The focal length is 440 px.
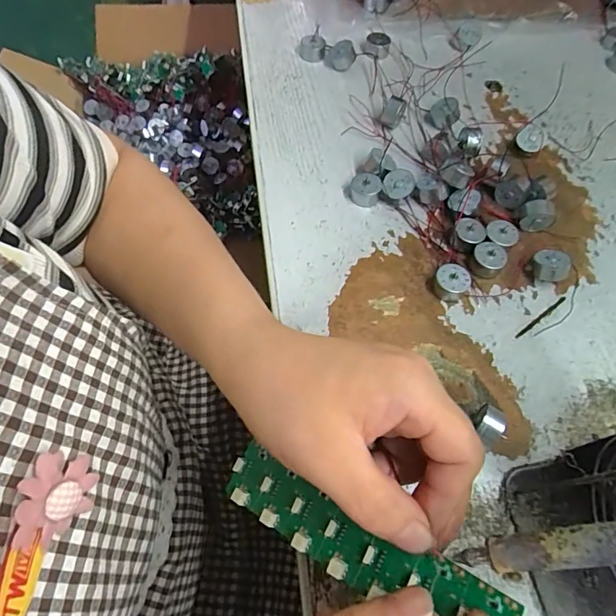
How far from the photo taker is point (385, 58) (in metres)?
0.427

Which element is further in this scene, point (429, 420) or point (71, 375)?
point (71, 375)

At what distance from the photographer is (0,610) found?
0.154m

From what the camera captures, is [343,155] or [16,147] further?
[343,155]

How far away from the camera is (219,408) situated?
1.283 ft

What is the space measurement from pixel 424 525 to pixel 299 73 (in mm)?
400

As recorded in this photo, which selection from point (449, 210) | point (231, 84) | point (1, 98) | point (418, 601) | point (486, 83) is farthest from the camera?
point (231, 84)

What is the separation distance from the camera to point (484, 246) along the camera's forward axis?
31.4 centimetres

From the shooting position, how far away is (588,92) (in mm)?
430

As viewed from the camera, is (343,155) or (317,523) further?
(343,155)

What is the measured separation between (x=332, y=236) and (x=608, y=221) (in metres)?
0.221

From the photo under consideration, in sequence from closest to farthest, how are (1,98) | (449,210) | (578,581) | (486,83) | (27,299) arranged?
(27,299) < (1,98) < (578,581) < (449,210) < (486,83)

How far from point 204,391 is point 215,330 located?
0.719 feet

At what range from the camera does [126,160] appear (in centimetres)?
29.6

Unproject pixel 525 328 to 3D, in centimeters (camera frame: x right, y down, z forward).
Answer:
(14.8, 1.4, 30.0)

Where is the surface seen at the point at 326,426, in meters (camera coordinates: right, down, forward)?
(0.007, 0.045, 0.167)

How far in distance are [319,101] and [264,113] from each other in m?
0.052

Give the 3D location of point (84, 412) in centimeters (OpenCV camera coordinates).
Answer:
(-10.1, 4.7, 19.8)

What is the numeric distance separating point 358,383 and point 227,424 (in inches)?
9.75

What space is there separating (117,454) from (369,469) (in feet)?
0.407

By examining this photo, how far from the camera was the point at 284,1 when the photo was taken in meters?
0.468

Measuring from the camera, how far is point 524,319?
30.2 cm

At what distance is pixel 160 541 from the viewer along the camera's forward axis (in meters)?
0.304
